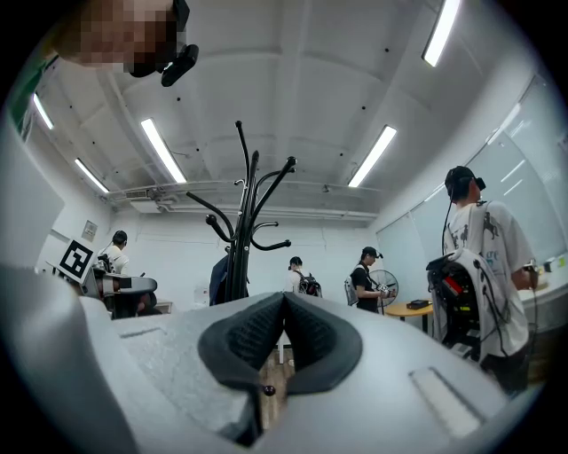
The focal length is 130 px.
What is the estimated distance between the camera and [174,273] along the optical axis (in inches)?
95.59

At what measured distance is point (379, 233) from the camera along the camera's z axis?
120.95 inches

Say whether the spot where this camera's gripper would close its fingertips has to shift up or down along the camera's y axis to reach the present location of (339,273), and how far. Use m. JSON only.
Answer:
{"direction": "down", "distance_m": 1.069}

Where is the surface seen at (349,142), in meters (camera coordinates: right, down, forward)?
(1.366, -1.756, 2.409)

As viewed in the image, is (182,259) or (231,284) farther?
(182,259)

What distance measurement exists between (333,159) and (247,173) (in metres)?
3.062

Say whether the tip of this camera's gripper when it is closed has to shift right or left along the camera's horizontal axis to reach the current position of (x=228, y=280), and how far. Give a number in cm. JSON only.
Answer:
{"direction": "left", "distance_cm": 13.1}

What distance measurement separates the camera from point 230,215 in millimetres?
3188

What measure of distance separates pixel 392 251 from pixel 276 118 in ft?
12.149

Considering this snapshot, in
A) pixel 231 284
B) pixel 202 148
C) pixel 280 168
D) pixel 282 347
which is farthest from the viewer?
pixel 280 168

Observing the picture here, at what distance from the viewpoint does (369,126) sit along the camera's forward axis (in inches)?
78.93

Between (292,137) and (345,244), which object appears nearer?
(292,137)

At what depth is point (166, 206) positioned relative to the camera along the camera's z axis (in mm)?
2668

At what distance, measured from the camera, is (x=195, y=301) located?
219.1cm

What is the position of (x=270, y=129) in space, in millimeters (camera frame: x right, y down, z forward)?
(-274, -1826, 2241)

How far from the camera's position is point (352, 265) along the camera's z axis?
2981 mm

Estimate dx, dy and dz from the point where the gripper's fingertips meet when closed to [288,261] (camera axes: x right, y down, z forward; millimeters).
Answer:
(102, 745, 2801)

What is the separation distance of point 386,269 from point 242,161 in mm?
4259

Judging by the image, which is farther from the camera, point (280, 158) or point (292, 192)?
point (292, 192)

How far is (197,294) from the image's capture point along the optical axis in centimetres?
226.2

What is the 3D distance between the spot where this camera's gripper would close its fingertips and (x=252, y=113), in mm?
2775

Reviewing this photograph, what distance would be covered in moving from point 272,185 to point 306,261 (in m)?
2.838

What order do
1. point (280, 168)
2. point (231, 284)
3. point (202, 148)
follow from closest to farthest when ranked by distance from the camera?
point (231, 284), point (202, 148), point (280, 168)

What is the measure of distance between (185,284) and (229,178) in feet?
8.847

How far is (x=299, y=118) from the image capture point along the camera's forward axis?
6.706 feet

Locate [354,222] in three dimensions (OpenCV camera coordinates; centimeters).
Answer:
(197.3, -8.7, 353.0)

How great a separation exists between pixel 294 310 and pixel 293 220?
10.786ft
